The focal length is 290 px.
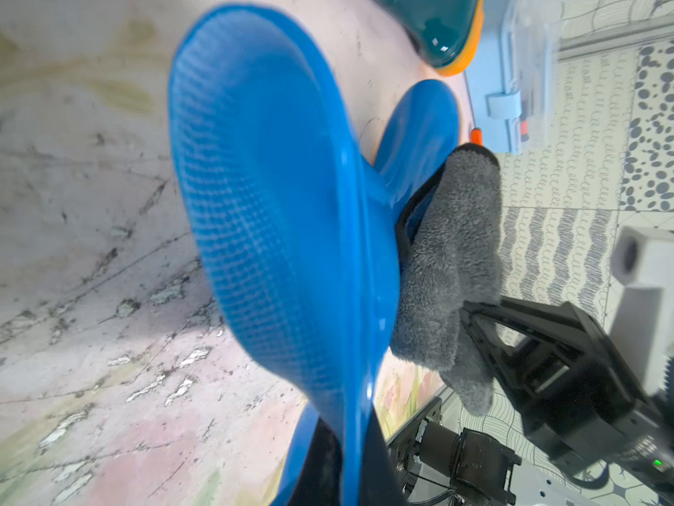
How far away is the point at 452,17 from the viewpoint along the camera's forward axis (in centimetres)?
30.3

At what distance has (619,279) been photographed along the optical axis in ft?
0.603

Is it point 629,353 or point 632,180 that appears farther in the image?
point 632,180

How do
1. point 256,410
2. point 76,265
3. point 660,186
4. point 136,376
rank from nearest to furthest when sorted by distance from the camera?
point 76,265 → point 136,376 → point 256,410 → point 660,186

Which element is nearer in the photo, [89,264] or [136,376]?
[89,264]

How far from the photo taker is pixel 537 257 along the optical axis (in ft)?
2.119

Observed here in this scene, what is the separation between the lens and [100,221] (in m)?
0.143

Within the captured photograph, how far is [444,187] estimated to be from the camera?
0.188 meters

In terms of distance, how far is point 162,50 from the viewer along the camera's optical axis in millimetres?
152

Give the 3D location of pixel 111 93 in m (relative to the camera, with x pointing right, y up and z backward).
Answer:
(-0.108, 0.071, -0.139)

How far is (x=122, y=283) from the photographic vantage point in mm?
154

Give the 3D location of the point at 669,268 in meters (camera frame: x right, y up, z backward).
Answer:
(0.198, -0.009, -0.163)

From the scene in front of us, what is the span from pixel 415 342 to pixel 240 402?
139mm

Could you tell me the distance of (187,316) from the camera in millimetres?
182

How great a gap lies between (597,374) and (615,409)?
17mm

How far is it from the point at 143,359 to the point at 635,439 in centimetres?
27.8

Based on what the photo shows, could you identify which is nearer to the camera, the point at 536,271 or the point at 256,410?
the point at 256,410

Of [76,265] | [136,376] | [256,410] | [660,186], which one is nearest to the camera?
[76,265]

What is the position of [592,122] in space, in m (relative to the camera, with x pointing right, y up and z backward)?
(0.554, 0.265, -0.591)

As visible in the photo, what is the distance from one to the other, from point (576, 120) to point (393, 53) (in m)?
0.565

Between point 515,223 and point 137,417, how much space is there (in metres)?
0.763

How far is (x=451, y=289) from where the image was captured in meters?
0.185

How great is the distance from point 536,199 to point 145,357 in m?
0.774
